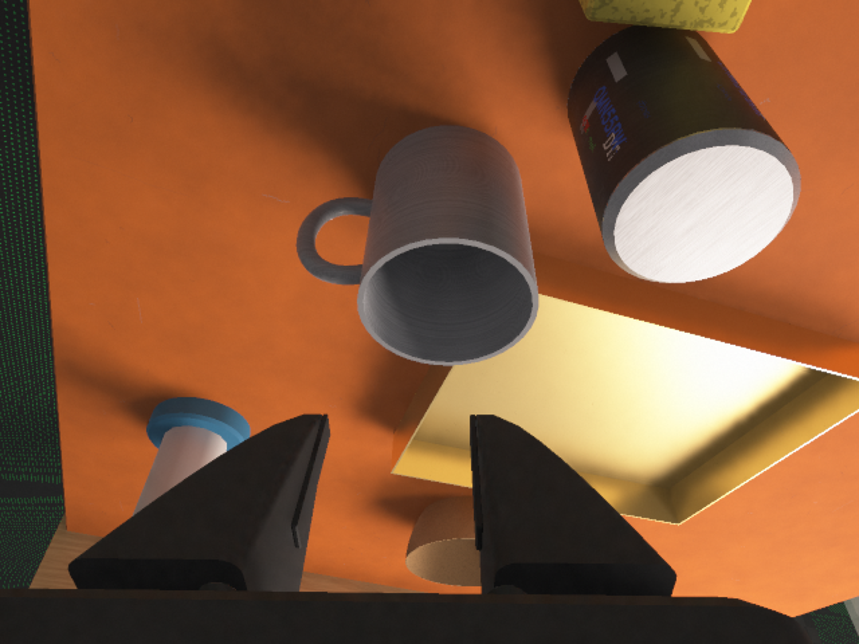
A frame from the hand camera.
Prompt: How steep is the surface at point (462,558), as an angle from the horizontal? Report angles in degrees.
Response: 71

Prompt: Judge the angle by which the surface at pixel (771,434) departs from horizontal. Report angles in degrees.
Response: 90

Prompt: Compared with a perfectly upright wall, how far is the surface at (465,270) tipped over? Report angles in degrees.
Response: 0

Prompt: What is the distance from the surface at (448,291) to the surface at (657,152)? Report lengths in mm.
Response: 164

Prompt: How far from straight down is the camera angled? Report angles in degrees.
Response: 47

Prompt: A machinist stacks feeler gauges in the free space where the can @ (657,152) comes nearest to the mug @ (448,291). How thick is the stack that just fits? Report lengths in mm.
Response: 36

